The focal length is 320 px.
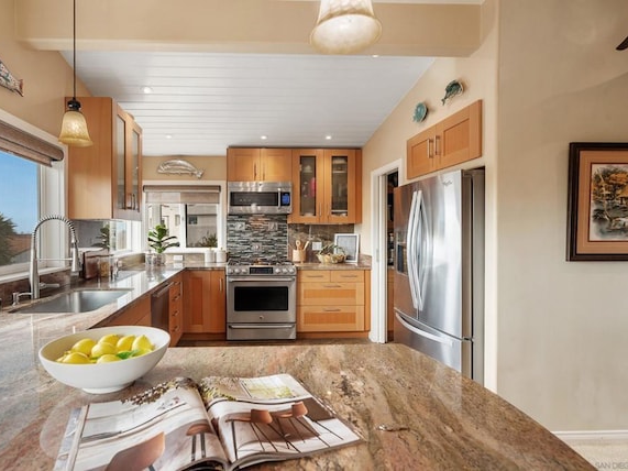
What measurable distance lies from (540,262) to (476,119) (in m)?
0.86

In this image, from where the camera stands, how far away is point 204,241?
4331 millimetres

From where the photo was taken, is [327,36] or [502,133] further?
[502,133]

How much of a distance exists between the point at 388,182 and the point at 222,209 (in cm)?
216

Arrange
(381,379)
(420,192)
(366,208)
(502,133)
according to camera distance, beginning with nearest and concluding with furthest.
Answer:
1. (381,379)
2. (502,133)
3. (420,192)
4. (366,208)

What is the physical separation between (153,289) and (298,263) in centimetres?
198

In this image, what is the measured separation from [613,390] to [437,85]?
2105 millimetres

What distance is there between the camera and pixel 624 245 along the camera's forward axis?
70.1 inches

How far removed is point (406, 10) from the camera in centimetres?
183

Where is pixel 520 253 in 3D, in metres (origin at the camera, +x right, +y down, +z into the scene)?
(1.11, 0.10, 1.78)

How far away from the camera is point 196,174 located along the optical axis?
420cm

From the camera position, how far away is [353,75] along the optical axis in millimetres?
2421

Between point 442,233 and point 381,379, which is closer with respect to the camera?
point 381,379

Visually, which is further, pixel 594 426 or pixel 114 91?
pixel 114 91

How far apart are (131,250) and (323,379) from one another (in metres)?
3.73

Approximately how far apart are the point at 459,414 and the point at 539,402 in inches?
58.9

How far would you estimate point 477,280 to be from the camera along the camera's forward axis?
1873 millimetres

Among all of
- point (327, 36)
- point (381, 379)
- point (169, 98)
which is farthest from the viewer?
point (169, 98)

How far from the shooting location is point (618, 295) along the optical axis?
71.3 inches

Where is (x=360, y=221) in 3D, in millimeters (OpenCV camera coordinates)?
(575, -173, 4100)

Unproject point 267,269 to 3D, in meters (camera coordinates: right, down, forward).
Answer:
(-0.52, 0.37, 3.58)

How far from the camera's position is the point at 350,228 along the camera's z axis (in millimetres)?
4327

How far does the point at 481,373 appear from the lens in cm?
188
